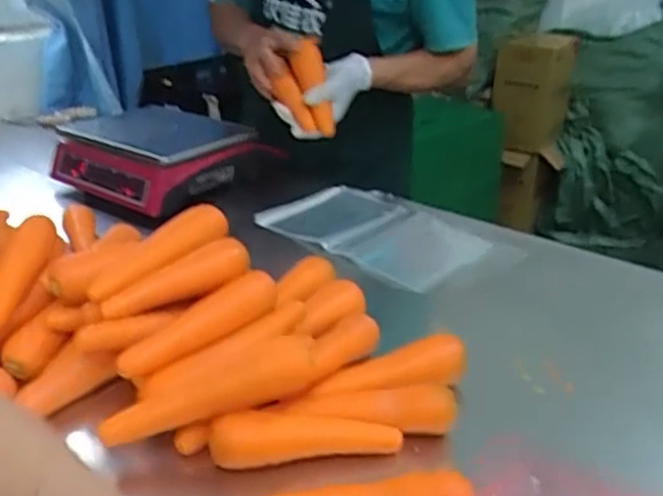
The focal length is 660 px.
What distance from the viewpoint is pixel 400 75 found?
1148mm

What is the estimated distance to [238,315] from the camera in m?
0.686

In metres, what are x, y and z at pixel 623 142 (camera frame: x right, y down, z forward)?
(1.079, -0.392, 2.447)

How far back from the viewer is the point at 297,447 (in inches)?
23.36

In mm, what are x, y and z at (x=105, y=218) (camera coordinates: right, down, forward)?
(-380, -50, 1112)

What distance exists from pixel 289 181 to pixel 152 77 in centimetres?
86.9

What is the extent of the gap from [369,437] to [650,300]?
44.7 centimetres

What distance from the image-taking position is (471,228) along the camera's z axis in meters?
1.038

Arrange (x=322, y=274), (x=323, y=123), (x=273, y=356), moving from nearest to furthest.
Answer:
(x=273, y=356), (x=322, y=274), (x=323, y=123)

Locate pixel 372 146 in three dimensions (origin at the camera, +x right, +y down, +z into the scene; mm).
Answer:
(87, -216, 1416)

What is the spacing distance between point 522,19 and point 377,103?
4.347 ft

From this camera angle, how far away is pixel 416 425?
62.4cm

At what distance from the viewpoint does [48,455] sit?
0.277 m

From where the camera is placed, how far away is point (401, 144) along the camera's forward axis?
1410 millimetres

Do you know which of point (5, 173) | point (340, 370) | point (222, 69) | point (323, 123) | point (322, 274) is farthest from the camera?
point (222, 69)

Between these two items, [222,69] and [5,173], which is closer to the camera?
[5,173]

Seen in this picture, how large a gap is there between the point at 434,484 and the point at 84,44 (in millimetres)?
1646

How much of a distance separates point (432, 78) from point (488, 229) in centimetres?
31.2

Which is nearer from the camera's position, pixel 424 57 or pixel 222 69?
pixel 424 57

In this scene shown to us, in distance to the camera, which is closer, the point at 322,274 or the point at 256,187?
the point at 322,274

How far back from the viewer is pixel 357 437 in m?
0.603

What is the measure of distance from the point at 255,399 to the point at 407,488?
0.151 m

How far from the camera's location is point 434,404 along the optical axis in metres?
0.623
